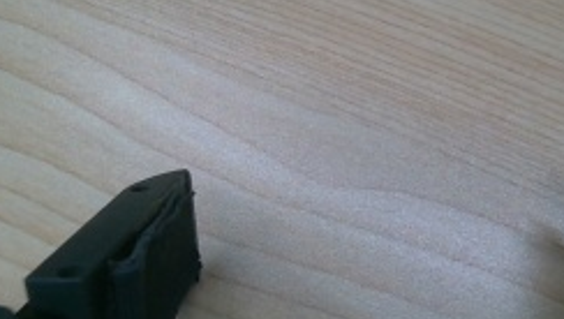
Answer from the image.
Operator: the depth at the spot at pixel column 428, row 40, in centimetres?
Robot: 12.9 cm.
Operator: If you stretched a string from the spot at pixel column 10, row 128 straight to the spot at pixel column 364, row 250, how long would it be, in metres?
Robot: 0.090 m.
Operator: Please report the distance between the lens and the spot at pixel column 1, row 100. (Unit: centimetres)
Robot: 13.4 cm.
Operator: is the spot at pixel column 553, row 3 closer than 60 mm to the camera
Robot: No.
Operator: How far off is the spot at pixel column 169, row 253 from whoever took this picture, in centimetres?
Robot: 7.7 cm.
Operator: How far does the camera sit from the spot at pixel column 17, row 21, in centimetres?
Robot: 14.7 cm.
